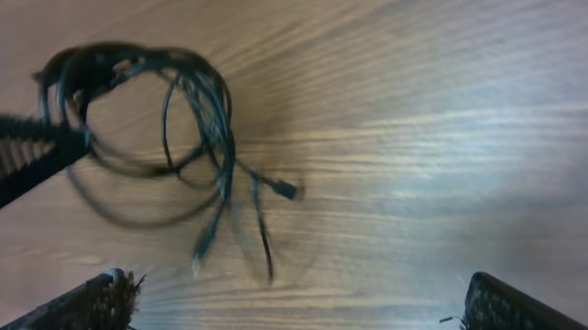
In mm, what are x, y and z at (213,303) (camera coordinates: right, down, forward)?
(-100, 174, 423)

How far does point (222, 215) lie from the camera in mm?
417

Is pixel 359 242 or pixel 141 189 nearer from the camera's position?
pixel 359 242

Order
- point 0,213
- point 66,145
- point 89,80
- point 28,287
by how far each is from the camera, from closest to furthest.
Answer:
point 66,145 < point 89,80 < point 28,287 < point 0,213

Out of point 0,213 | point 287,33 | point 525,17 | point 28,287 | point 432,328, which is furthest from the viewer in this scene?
point 0,213

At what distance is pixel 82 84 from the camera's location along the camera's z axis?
228 millimetres

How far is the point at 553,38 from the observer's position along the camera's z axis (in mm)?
247

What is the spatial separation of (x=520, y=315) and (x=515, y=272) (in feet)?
0.758

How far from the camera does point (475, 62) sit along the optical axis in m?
0.275

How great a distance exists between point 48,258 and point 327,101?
0.623 metres

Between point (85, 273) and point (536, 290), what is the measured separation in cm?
63.5

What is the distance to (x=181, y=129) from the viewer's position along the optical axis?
456 mm

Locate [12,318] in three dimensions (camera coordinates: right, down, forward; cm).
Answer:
(-58.1, 31.7, 70.8)

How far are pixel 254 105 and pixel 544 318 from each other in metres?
0.356

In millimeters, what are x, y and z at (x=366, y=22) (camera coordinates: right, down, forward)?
(71, -139, 324)

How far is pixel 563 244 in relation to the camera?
0.243 m

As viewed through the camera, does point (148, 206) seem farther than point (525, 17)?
Yes

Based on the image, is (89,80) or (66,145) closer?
(66,145)

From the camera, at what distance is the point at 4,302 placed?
728 millimetres

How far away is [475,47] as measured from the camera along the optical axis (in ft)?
0.902

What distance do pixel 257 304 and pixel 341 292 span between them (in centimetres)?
11.0

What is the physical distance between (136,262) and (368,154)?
0.388 meters

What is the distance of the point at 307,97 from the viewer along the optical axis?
0.357 metres
